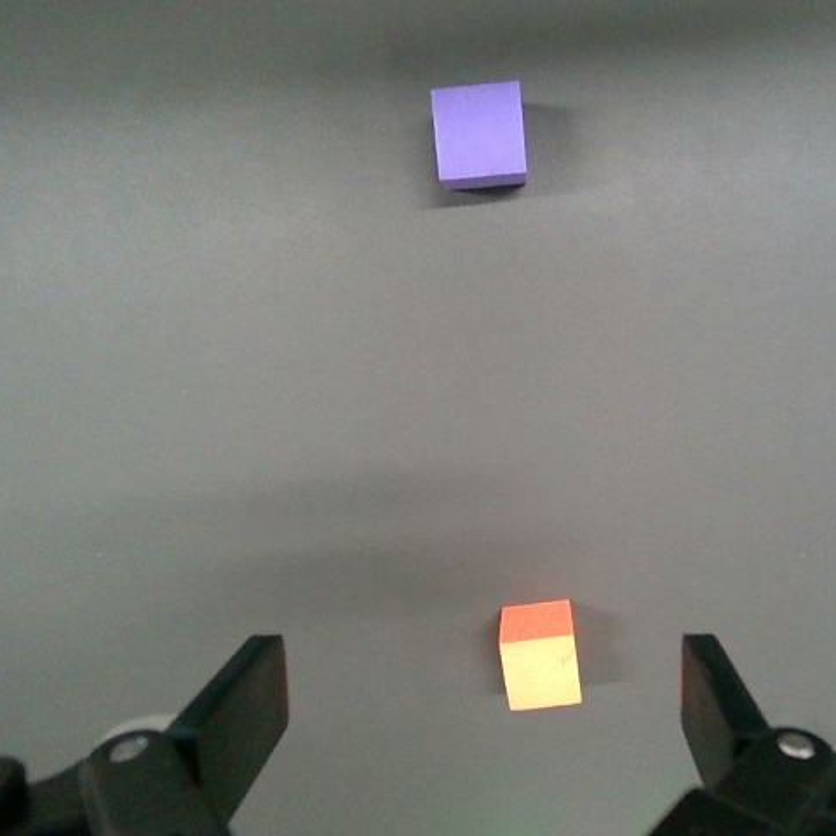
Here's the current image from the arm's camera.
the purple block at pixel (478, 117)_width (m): 0.060
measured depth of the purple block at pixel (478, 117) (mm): 463
